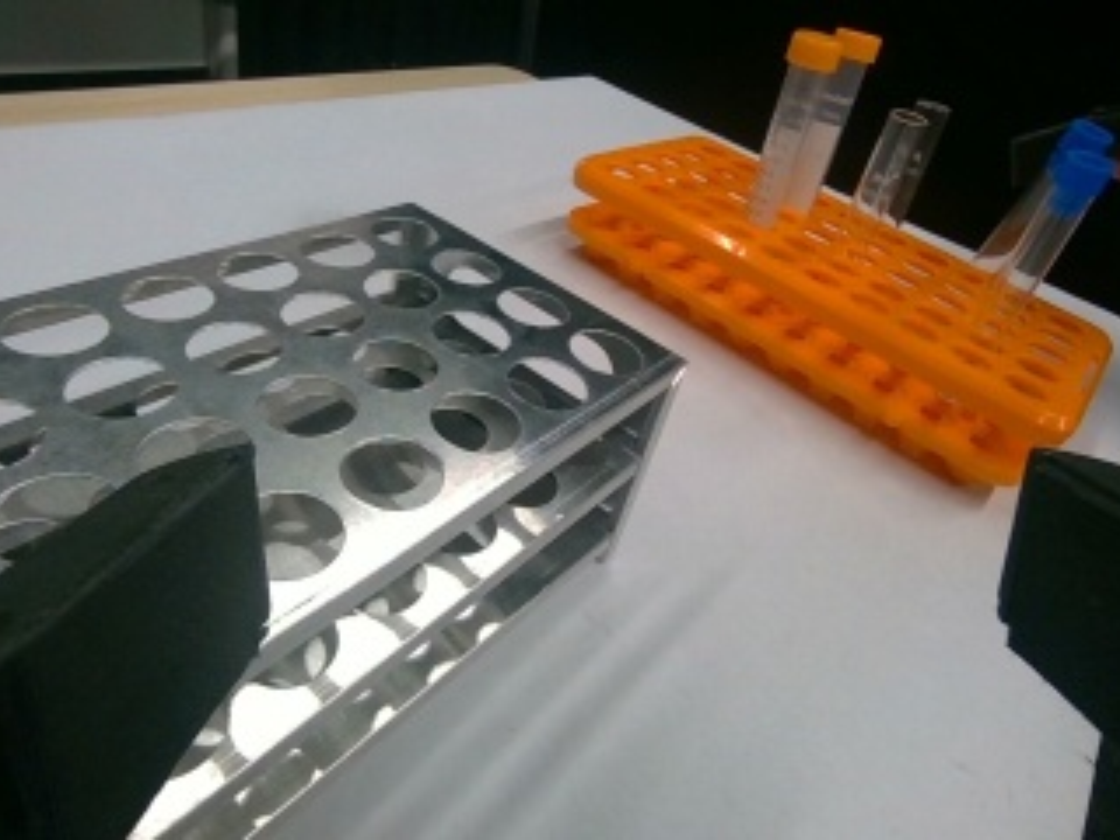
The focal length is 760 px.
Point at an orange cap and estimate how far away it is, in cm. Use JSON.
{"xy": [813, 54], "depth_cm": 30.4}
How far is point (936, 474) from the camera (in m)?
0.316
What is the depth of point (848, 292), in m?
0.322
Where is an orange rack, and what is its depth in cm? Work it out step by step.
Pixel: (834, 295)
Edges: (575, 173), (1073, 429)
Size in the image = sqrt((1073 - 575)^2 + (429 - 173)^2) = 560 px
Actual size: about 23.6 cm
Depth = focal length * actual size / size in the image = 760 * 23.6 / 560 = 32.0 cm
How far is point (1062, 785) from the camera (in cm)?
21.1
